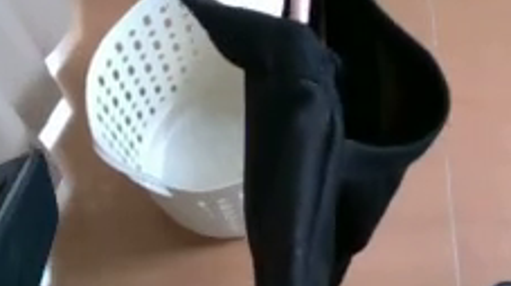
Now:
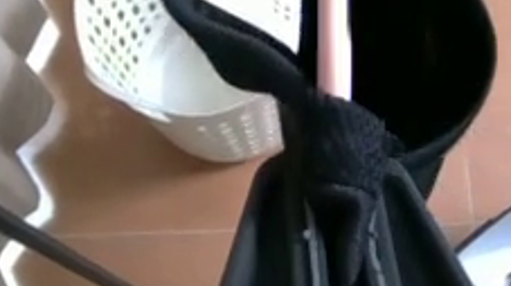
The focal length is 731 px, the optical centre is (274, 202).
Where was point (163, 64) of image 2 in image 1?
[164, 145]
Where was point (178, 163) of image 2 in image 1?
[177, 238]
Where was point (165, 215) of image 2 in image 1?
out of view
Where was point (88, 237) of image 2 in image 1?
out of view
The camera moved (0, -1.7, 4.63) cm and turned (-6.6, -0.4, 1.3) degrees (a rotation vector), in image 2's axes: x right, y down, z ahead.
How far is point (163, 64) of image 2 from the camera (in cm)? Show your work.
Match in image 1: (164, 145)
Lens distortion: small
With the camera's turn undone = (164, 145) rotated by (6.6, 0.4, -1.3) degrees = (165, 62)
Shift in x = 165 - 163 = 2 px, too small to triangulate
Estimated depth ≈ 136.6 cm
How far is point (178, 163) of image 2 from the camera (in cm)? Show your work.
Match in image 1: (177, 238)
Lens distortion: small
With the camera's turn undone = (177, 238) rotated by (6.6, 0.4, -1.3) degrees = (182, 156)
Shift in y = 156 - 163 = -7 px, too small to triangulate
Estimated depth ≈ 137.8 cm
